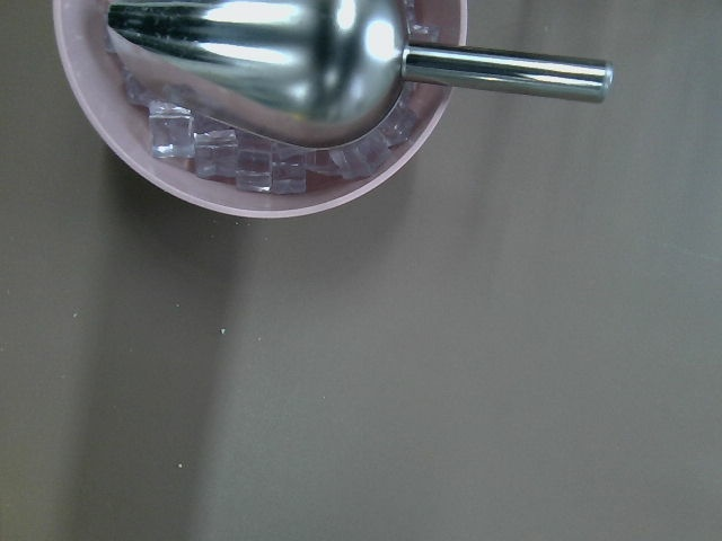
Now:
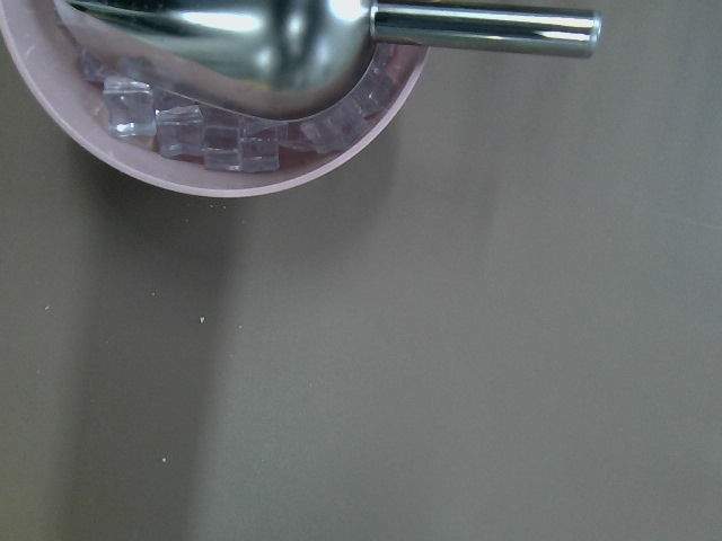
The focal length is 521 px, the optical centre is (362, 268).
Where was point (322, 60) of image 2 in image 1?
[356, 95]
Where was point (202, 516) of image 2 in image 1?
[213, 523]
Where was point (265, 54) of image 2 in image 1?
[303, 88]
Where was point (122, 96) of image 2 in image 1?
[166, 121]
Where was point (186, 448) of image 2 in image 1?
[201, 455]
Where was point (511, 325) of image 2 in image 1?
[517, 346]
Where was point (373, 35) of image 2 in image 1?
[404, 75]
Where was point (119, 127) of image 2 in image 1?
[160, 149]
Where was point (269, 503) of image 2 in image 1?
[278, 511]
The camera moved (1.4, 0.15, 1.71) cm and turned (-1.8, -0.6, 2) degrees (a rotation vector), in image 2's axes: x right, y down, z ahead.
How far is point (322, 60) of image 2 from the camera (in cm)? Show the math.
Match in image 1: (356, 95)
Lens distortion: small
Without the rotation = (356, 95) rotated by (1.8, 0.6, -2) degrees = (355, 77)
Disparity in x = 355 - 322 = 33 px
Pixels from centre = 355 - 362 = -7 px
Depth = (focal length * move right - pixels from centre * move ahead) / disparity = (521 * 1.4 - (-7) * 1.71) / 33 = (729.4 - (-11.97)) / 33 = 741.37 / 33 = 22.5 cm
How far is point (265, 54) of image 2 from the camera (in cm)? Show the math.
Match in image 1: (303, 88)
Lens distortion: small
Without the rotation = (303, 88) rotated by (1.8, 0.6, -2) degrees = (301, 72)
Disparity in x = 301 - 265 = 36 px
Pixels from centre = 301 - 362 = -61 px
Depth = (focal length * move right - pixels from centre * move ahead) / disparity = (521 * 1.4 - (-61) * 1.71) / 36 = (729.4 - (-104.31)) / 36 = 833.71 / 36 = 23.2 cm
